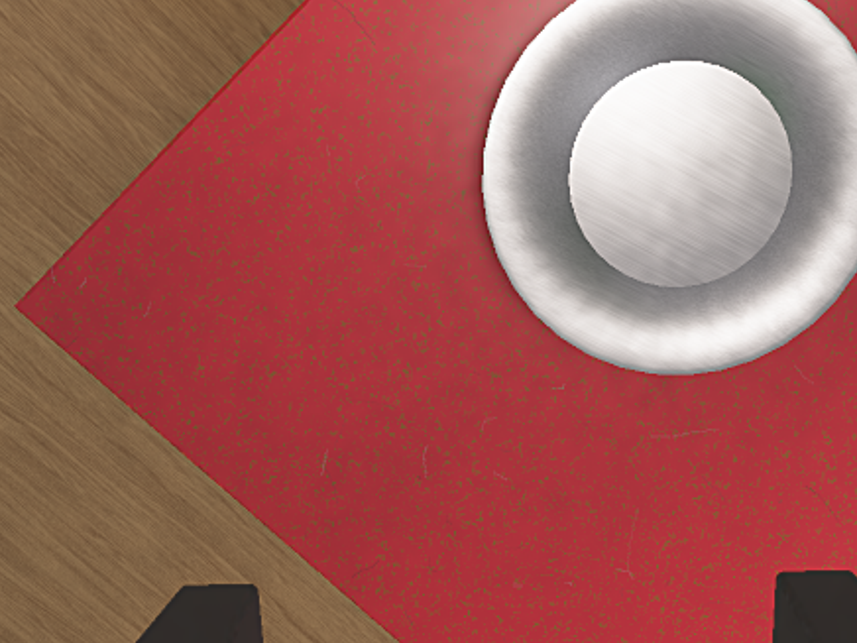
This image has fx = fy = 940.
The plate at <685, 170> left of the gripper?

Nope

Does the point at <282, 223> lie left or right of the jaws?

left

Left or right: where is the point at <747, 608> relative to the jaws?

right

